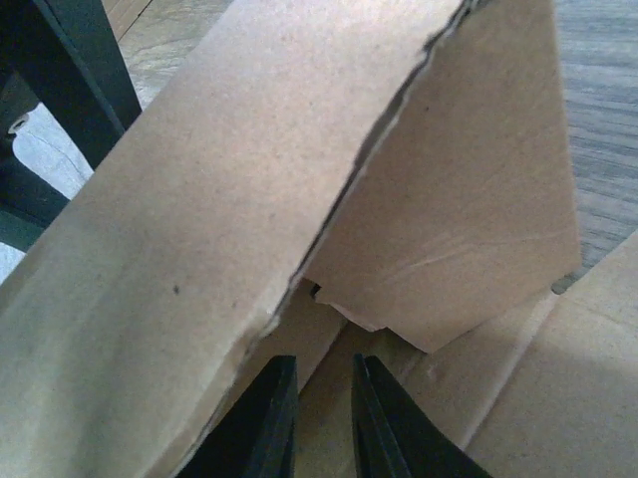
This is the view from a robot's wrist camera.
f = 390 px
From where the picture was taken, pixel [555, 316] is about 4.1 in away.
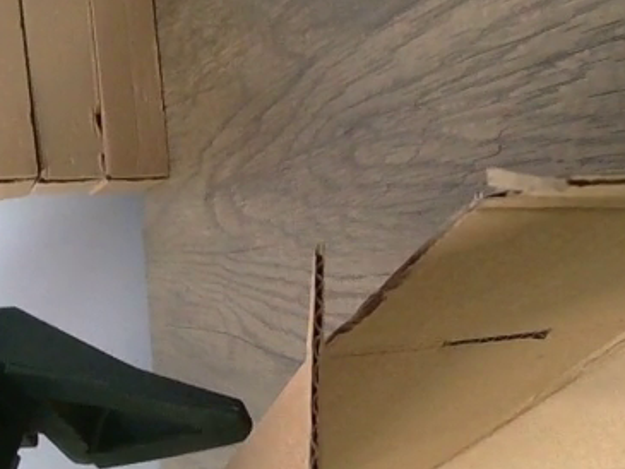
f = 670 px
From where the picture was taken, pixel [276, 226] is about 15.2 in away.
